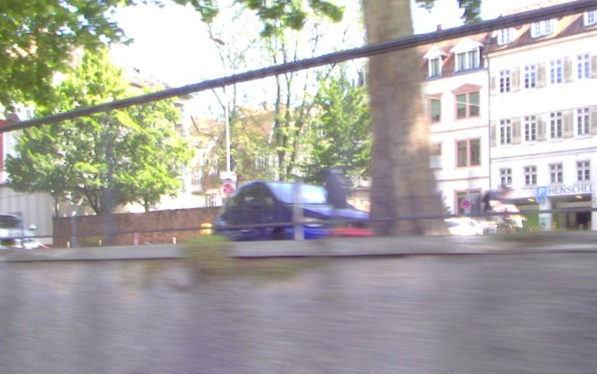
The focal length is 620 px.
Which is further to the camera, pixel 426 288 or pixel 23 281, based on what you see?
pixel 23 281

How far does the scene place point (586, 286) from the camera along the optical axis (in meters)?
2.58

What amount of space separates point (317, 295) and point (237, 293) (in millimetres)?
551

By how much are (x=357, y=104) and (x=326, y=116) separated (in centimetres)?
18

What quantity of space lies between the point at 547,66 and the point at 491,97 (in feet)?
0.90

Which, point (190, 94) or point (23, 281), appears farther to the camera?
point (23, 281)

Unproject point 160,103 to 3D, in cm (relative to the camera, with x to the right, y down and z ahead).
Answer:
(-92, -53, 426)

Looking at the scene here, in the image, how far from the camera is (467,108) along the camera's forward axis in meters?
3.09

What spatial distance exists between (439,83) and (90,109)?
2.74 m

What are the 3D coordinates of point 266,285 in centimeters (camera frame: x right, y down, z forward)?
(-18, 54, 353)

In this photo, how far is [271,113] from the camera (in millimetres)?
3754

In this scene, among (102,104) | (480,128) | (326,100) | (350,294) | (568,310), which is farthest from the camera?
(480,128)

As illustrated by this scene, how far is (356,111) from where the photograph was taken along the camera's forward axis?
3.45 metres

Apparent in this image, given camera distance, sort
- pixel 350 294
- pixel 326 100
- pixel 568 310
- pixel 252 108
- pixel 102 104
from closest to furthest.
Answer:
pixel 568 310
pixel 350 294
pixel 326 100
pixel 252 108
pixel 102 104

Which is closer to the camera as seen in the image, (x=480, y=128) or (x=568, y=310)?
(x=568, y=310)

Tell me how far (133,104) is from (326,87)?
1526 millimetres

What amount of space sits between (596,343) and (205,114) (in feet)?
8.52

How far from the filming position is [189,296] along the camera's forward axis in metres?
3.87

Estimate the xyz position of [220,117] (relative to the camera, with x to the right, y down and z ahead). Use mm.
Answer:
(-486, -410, 3988)

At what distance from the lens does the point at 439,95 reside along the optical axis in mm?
3116

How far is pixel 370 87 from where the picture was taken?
339cm

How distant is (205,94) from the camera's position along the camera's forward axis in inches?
161

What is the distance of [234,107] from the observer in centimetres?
393
